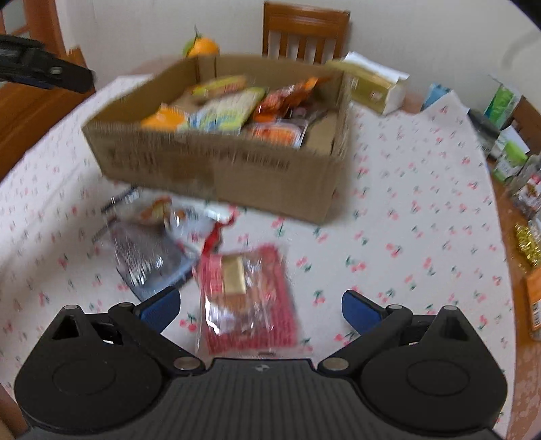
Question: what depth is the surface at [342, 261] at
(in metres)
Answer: Its depth is about 0.20 metres.

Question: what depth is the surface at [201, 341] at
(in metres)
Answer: Its depth is about 0.16 metres.

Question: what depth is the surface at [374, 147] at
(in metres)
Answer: Its depth is about 0.30 metres.

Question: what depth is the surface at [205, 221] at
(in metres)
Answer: Its depth is about 0.20 metres.

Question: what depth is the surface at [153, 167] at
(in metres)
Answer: Its depth is about 0.21 metres.

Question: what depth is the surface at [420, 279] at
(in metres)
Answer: Its depth is about 0.19 metres.

